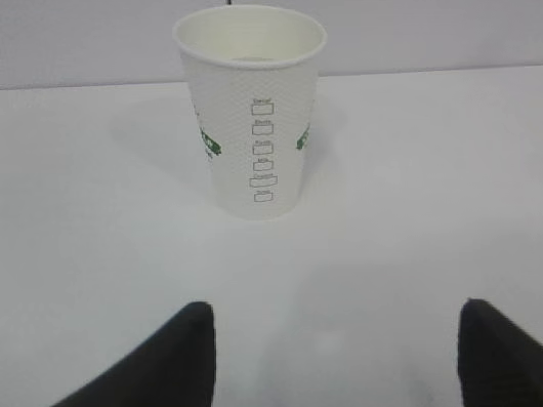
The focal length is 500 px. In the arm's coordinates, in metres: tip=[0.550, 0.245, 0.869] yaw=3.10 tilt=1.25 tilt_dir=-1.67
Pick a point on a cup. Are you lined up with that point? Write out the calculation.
Cup: at (253, 111)
Going straight down, the gripper lands: below the image
Gap right in the image ~ -0.039 m
Gap up in the image ~ 0.174 m
Image right, in the arm's axes = (cos(yaw), sin(yaw)) = (cos(3.10), sin(3.10)) = (-0.999, 0.042)
Image up, in the arm's axes = (-sin(yaw), cos(yaw)) = (-0.042, -0.999)
Move = gap right * image right + gap up * image up = -0.039 * (-0.999, 0.042) + 0.174 * (-0.042, -0.999) = (0.032, -0.175) m
Target = tip + move = (0.550, 0.245) + (0.032, -0.175) = (0.582, 0.070) m
Distance to move = sqrt(0.032**2 + (-0.175)**2) = 0.178 m
Lined up (within 0.02 m)? 0.178 >= 0.02, so no
